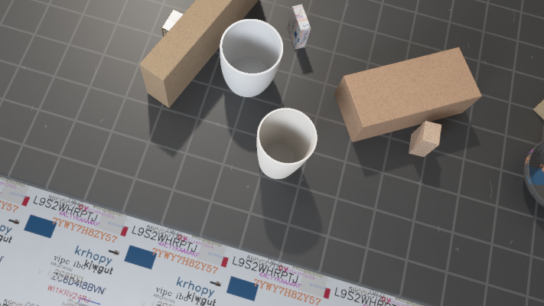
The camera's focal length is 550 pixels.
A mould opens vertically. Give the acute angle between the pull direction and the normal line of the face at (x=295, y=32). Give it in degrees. 90 degrees
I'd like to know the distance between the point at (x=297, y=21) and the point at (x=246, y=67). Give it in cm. 10 cm
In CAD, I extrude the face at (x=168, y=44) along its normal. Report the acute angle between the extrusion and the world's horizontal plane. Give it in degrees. 90 degrees
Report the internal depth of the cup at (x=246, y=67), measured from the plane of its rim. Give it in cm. 9 cm
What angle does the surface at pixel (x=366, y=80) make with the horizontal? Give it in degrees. 0 degrees
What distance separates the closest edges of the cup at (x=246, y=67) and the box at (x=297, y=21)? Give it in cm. 5 cm
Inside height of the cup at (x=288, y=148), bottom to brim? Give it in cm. 11 cm
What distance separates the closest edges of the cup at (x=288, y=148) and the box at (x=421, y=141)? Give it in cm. 16 cm
